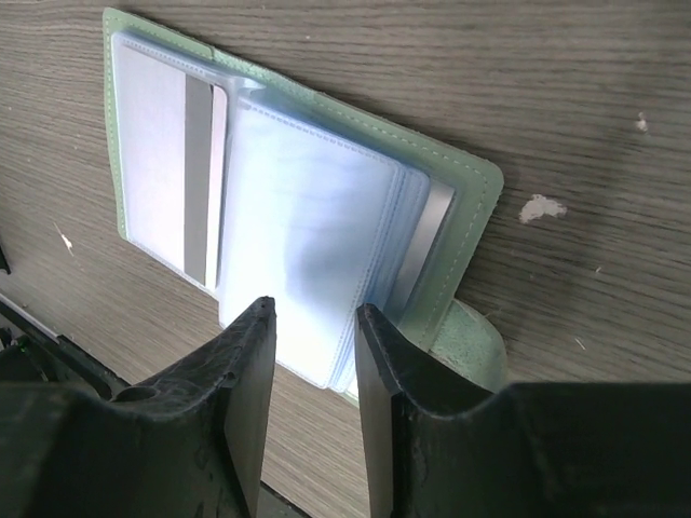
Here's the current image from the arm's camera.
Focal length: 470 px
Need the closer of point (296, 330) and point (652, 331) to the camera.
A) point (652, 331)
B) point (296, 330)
A)
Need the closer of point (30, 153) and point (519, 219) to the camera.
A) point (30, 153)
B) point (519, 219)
B)
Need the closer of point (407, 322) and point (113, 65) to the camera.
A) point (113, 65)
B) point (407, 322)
B)
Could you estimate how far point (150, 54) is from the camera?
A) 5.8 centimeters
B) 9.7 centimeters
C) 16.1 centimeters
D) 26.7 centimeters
C)
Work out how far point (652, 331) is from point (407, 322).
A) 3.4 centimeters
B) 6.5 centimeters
B)
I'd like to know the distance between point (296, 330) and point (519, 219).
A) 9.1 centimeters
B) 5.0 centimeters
A)
